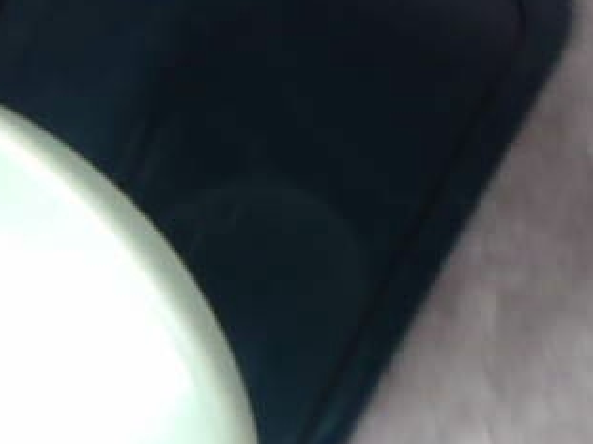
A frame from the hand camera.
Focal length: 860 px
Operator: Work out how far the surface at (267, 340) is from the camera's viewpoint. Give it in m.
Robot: 0.246
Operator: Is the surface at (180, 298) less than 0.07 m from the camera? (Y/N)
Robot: N.
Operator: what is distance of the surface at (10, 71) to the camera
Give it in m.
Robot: 0.257
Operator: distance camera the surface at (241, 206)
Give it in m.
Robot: 0.248
